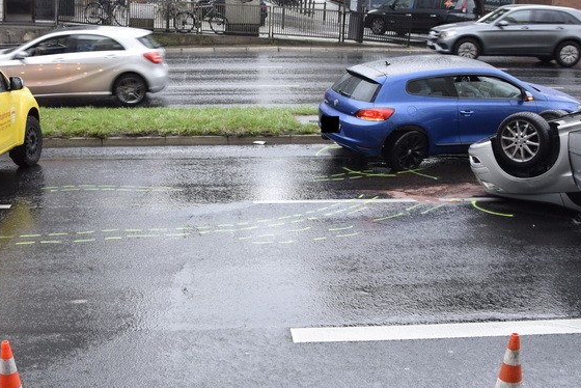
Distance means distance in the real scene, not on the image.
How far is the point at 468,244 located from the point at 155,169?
16.3 feet

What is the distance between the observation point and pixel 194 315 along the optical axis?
6.92 metres

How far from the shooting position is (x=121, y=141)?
550 inches

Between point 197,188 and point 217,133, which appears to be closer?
point 197,188

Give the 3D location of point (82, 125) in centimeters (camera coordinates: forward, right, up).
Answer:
(1421, -351, 117)

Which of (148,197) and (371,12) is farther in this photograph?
(371,12)

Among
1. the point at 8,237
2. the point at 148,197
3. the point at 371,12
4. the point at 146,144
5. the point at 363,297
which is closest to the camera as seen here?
the point at 363,297

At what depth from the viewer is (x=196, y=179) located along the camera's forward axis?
11646 mm

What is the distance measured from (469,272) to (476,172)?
268 cm

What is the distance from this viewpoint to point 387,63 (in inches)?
491

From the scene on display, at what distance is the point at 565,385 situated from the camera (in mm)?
5999

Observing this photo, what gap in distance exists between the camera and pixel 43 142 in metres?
13.5

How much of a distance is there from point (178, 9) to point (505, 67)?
1157 centimetres

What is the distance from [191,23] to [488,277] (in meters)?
23.7

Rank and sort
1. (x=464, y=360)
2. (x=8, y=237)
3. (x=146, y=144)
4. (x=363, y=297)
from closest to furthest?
(x=464, y=360)
(x=363, y=297)
(x=8, y=237)
(x=146, y=144)

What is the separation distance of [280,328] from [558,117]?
18.5ft

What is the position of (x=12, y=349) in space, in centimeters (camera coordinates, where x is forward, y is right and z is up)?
(620, -206, -115)

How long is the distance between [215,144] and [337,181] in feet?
10.5

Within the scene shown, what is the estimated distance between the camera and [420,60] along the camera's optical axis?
41.2 feet

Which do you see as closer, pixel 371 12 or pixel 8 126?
pixel 8 126

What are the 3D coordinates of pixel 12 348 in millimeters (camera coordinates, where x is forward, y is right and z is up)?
(6206, -2062, -1147)

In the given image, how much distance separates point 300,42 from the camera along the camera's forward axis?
30514mm

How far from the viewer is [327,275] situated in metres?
7.99
